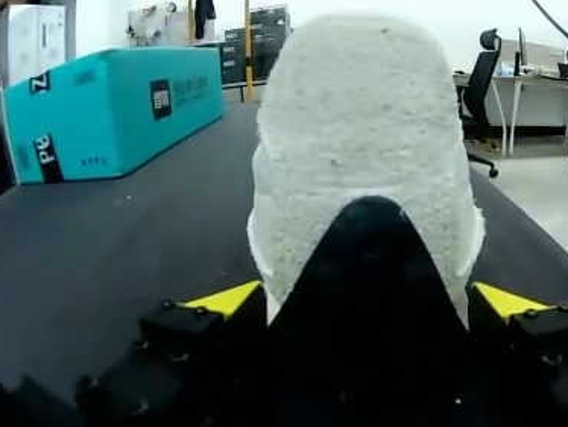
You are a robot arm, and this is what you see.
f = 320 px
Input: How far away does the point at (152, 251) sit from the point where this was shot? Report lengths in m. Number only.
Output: 0.211
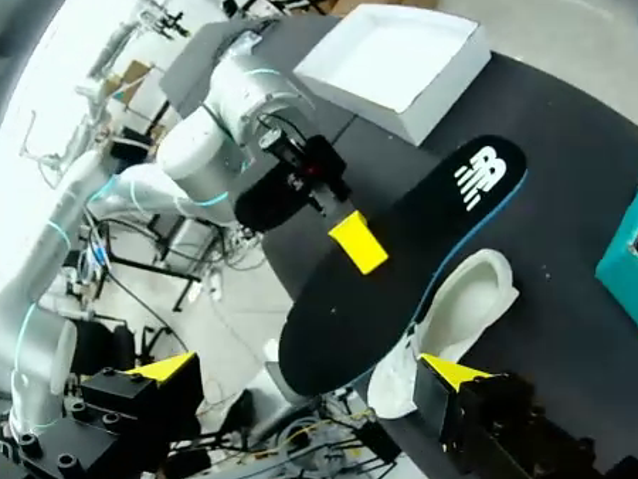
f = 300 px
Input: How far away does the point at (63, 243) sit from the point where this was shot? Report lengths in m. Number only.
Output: 0.443
